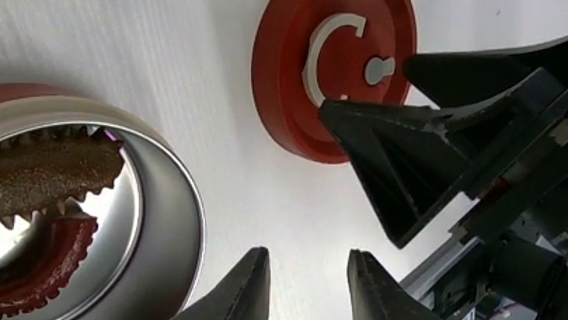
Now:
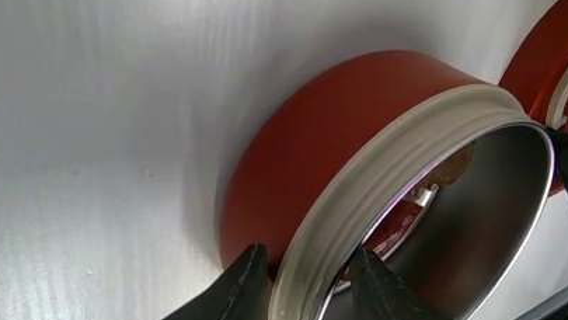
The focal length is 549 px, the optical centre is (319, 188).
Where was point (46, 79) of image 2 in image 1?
out of view
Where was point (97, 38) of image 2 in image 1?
out of view
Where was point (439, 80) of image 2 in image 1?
out of view
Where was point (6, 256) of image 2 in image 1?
out of view
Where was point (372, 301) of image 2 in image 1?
on the gripper
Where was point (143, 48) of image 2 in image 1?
out of view
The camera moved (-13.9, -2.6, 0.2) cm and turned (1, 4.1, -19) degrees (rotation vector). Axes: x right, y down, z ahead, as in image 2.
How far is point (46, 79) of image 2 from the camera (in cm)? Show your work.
Same point in image 1: out of view, so can't triangulate
Estimated depth ≈ 12.3 cm
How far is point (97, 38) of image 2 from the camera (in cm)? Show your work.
Same point in image 1: out of view, so can't triangulate
Estimated depth ≈ 12.5 cm
